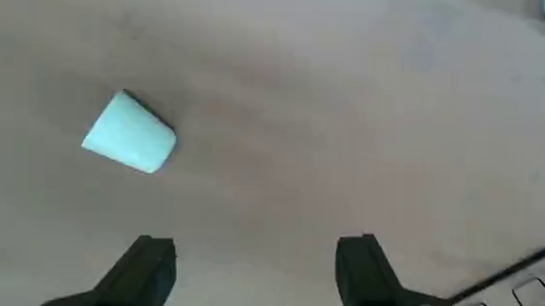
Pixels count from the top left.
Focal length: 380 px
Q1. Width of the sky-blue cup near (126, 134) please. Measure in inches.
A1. The sky-blue cup near (126, 134): about 3.3 inches.

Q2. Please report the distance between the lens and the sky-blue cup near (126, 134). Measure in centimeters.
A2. Around 40.9 centimeters.

